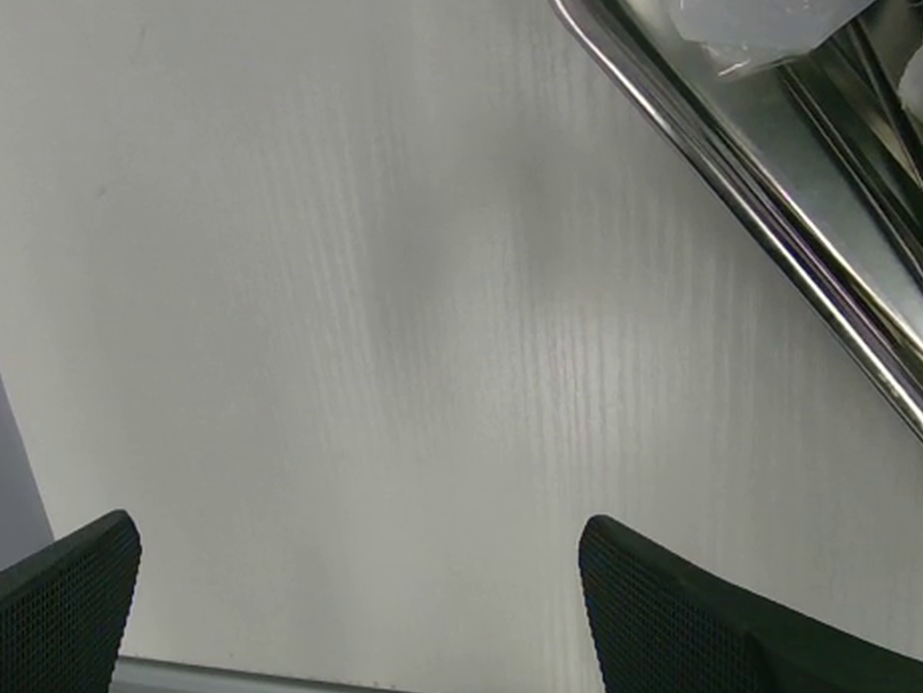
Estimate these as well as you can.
Is the tray at (771, 237) located on the left relative to the gripper in this image?

no

Going 7 cm along the direction the fingers point: short of the tray at (771, 237) still?

yes

